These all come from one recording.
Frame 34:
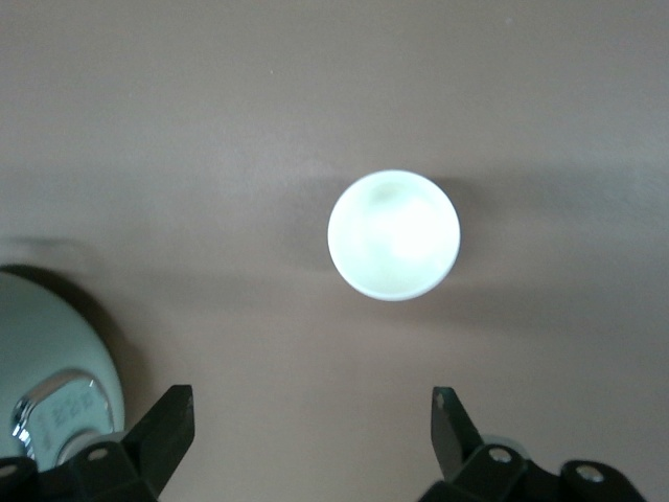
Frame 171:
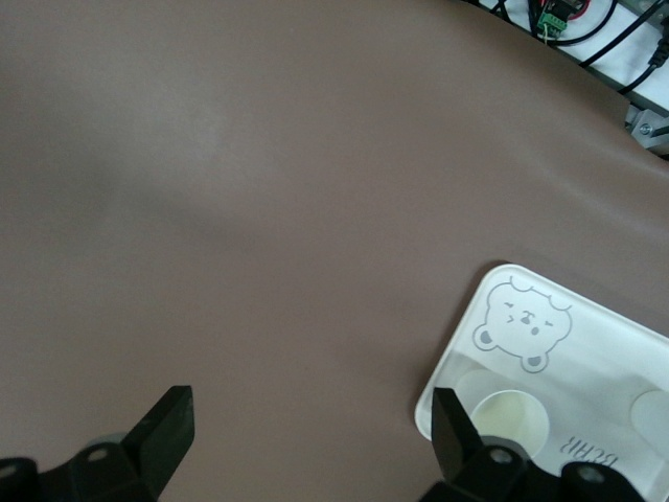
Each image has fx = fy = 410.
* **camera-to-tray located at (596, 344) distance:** 18 inches
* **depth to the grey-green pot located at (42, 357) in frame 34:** 12 inches
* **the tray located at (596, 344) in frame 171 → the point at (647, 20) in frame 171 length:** 14 inches
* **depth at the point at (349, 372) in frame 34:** 14 inches
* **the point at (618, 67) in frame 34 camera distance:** 11 inches
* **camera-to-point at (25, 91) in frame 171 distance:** 17 inches
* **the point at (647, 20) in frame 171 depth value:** 17 inches
